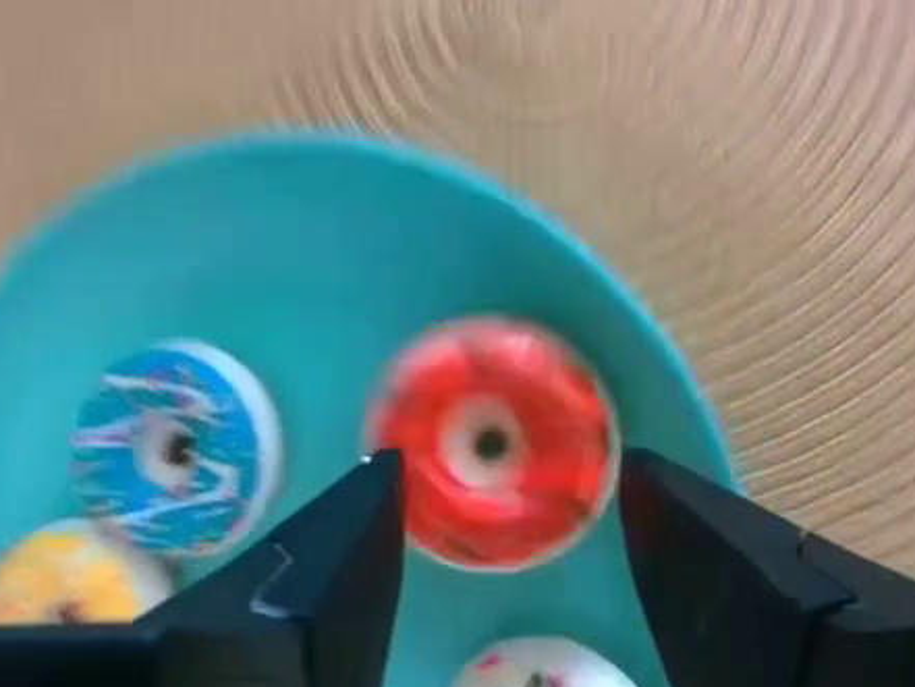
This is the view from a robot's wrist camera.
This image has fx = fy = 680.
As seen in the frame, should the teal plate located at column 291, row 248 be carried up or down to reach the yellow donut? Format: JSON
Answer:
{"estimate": "down"}
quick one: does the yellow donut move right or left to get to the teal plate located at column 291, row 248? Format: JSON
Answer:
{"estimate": "right"}
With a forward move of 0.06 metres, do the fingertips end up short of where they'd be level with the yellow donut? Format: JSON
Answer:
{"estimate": false}
